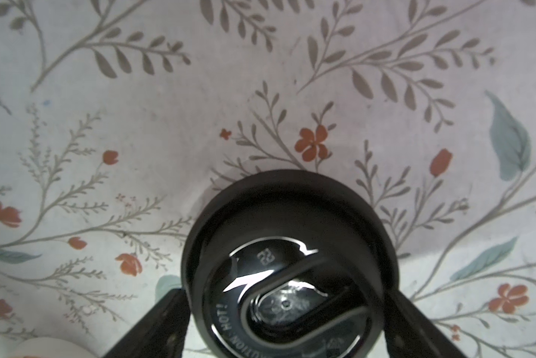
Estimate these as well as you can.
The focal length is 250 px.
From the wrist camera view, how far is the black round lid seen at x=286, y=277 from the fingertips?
~1.6 cm
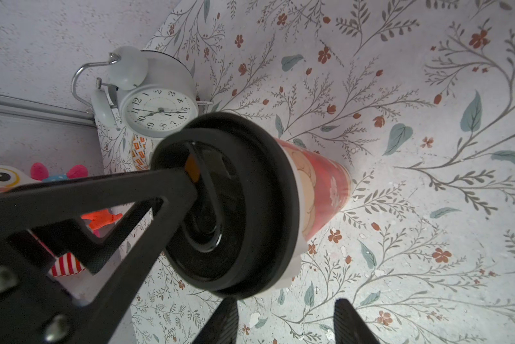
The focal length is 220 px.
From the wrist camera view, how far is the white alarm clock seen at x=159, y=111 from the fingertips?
~33.3 cm
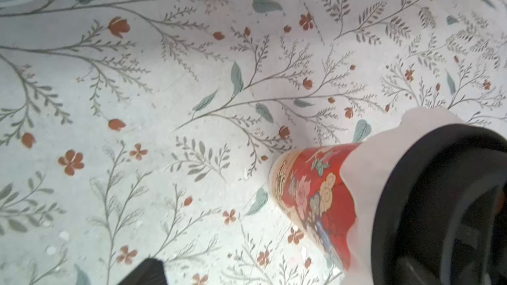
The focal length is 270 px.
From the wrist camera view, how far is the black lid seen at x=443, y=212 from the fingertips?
~5.5 cm
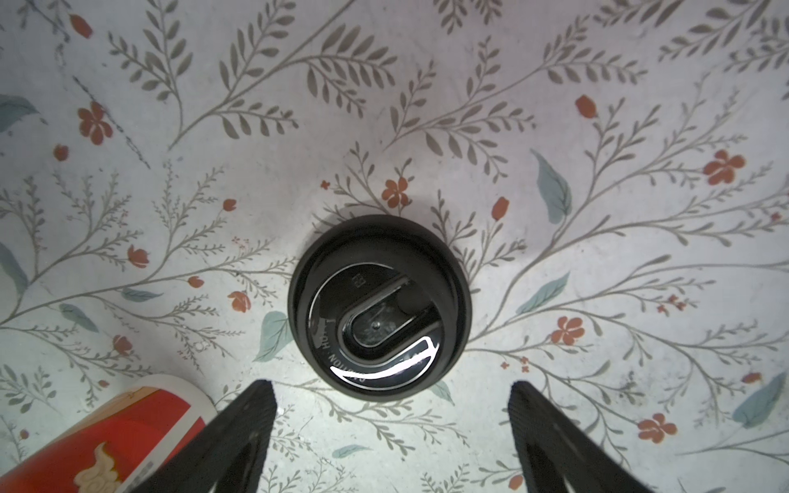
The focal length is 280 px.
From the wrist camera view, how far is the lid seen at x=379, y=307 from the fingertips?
~3.8 cm
